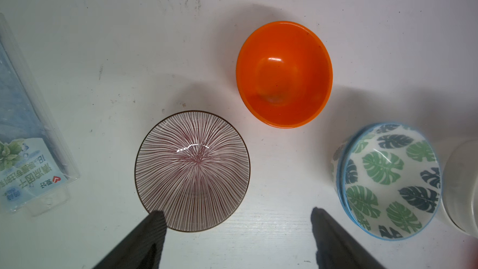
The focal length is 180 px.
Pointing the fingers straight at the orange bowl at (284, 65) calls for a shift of 6.1cm to the right and 3.4cm up.
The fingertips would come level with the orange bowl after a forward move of 18.4cm.
